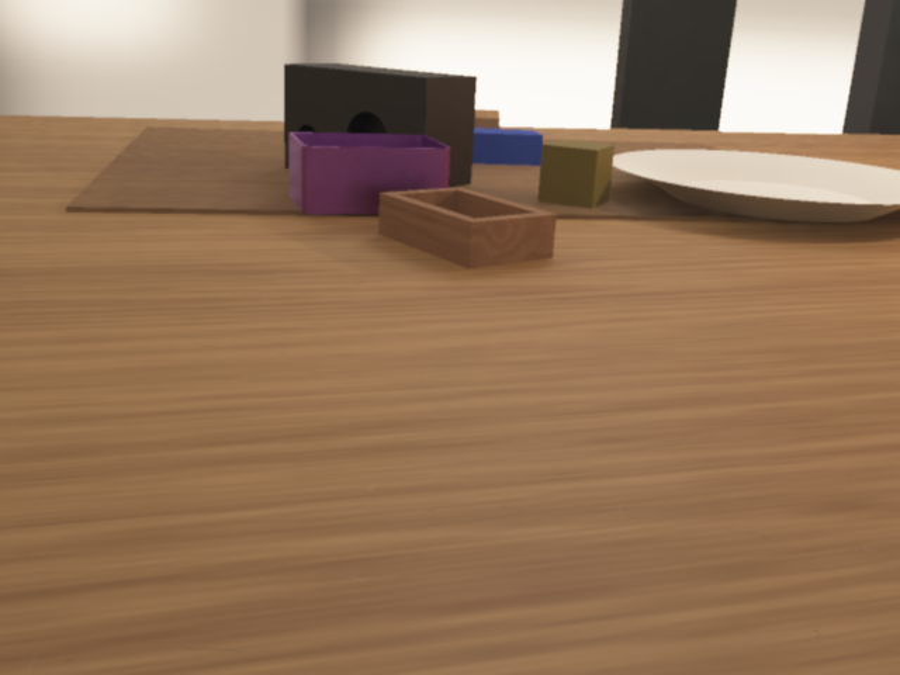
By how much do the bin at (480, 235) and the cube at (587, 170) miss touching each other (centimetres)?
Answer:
9 cm
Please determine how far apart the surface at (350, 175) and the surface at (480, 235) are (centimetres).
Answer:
12 cm
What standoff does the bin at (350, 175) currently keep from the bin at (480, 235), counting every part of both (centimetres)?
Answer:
2 cm
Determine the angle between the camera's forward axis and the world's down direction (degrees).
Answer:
72 deg
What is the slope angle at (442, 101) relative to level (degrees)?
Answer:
90 deg
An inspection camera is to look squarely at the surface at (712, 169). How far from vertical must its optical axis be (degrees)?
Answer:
19 deg
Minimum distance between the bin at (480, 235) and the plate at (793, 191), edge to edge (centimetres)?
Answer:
14 cm
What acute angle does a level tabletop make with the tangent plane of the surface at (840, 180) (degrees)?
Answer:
20 deg
